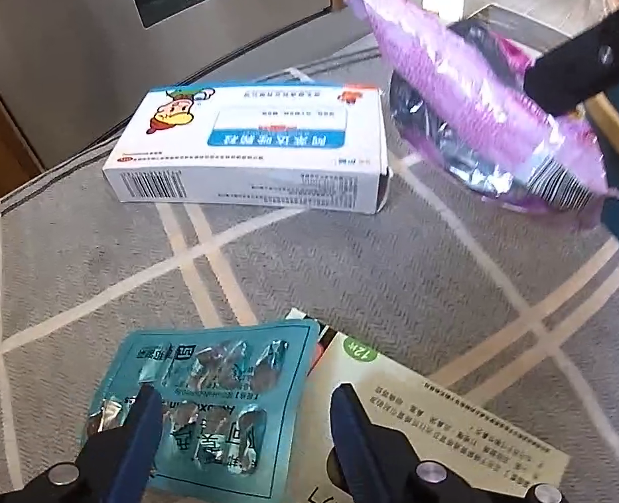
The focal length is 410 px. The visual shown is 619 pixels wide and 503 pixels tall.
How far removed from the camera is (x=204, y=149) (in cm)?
20.8

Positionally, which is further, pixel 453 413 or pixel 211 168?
pixel 211 168

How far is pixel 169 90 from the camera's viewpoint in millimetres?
246

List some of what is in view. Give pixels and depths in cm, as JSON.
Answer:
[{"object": "teal blister pack", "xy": [207, 413], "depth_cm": 12.6}]

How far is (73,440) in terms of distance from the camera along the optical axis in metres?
0.143

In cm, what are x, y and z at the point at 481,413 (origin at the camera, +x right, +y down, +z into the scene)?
(6.4, 5.6, 13.0)

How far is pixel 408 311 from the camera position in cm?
17.8

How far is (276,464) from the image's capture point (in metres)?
0.106

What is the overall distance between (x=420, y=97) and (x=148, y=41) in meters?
0.460

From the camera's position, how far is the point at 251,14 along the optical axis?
572 mm

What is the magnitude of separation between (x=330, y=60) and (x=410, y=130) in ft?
0.624

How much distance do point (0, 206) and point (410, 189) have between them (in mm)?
277

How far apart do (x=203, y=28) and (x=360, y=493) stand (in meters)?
0.602

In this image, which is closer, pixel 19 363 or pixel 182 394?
pixel 182 394

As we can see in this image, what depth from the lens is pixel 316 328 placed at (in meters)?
0.141

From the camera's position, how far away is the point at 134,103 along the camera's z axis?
0.498 meters

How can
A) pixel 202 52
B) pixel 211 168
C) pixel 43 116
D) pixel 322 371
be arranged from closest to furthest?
1. pixel 322 371
2. pixel 211 168
3. pixel 43 116
4. pixel 202 52

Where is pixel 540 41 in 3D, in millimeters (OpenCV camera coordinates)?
(669, -596, 903)
